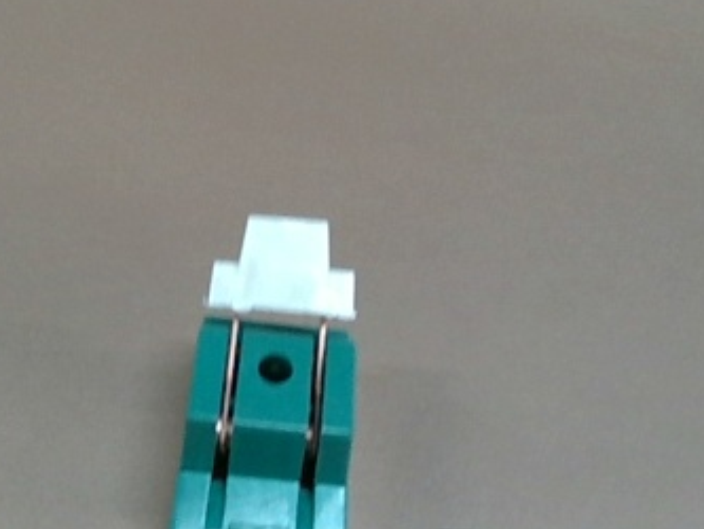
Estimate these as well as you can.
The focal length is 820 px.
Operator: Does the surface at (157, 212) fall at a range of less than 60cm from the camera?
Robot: yes
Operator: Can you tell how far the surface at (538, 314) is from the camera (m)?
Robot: 0.29m.
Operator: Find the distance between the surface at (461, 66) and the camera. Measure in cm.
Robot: It's about 36cm away.
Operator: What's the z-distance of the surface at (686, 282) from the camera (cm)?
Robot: I'd say 31cm.
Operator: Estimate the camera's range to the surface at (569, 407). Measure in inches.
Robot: That's 10in.
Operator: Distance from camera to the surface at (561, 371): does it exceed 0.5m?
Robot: no
